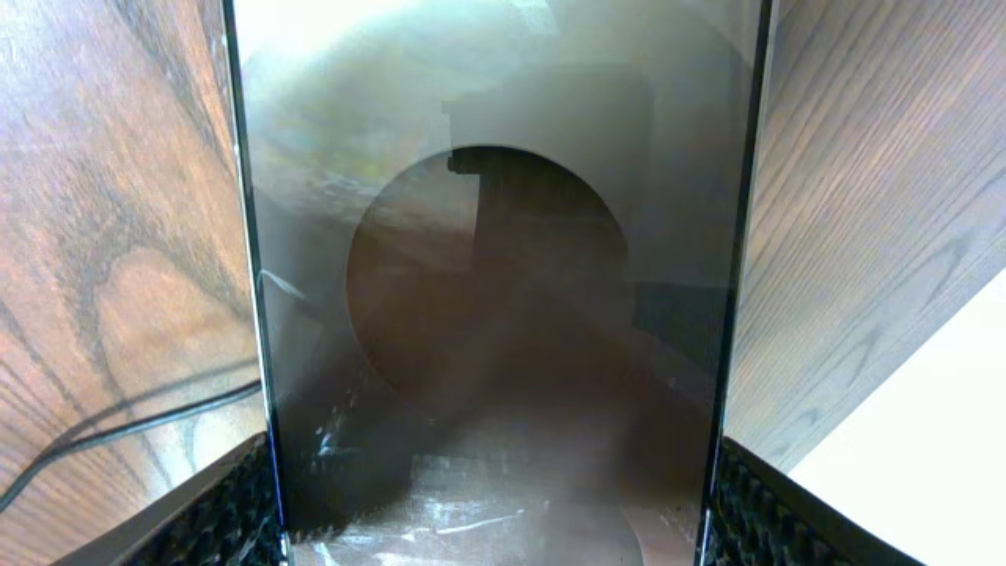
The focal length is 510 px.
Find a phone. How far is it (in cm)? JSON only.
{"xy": [497, 143], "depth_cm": 8.2}
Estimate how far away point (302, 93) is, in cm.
8.1
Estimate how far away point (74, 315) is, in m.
0.181
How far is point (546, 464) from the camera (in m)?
0.093
